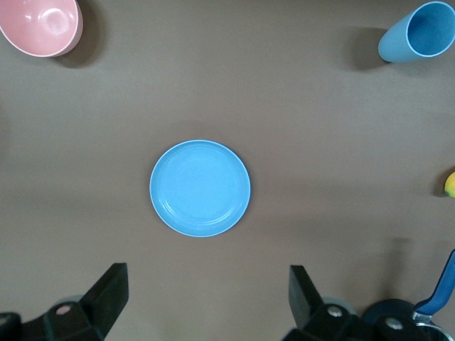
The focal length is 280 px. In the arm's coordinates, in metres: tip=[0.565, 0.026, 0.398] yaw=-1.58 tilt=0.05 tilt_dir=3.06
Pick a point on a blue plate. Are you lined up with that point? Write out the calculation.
Blue plate: at (200, 180)
Going straight down, the gripper lands at: (222, 168)
Gap right in the image ≈ -0.046 m
Gap up in the image ≈ -0.023 m
Image right, in the arm's axes = (cos(yaw), sin(yaw)) = (cos(-1.58), sin(-1.58)) = (-0.009, -1.000)
Image up, in the arm's axes = (-sin(yaw), cos(yaw)) = (1.000, -0.009)
Move = gap right * image right + gap up * image up = -0.046 * (-0.009, -1.000) + (-0.023) * (1.000, -0.009) = (-0.023, 0.046) m
Target = tip + move = (0.565, 0.026) + (-0.023, 0.046) = (0.542, 0.072) m
Length of the move = sqrt((-0.023)^2 + 0.046^2) = 0.051 m
Lined up (within 0.02 m)? 0.051 >= 0.02, so no
